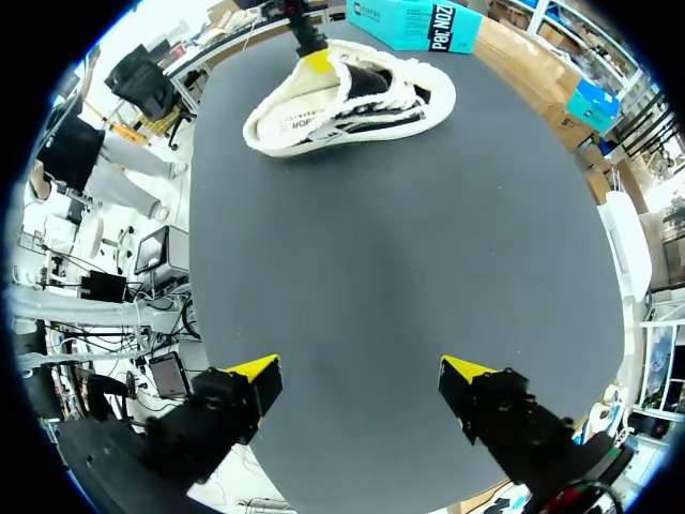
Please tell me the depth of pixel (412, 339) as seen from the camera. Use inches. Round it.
9
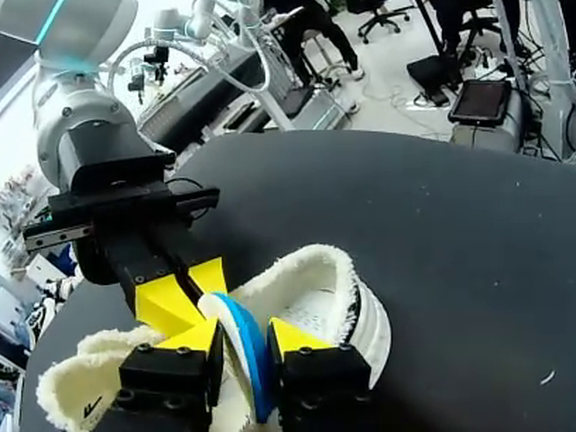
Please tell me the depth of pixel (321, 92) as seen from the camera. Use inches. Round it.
67
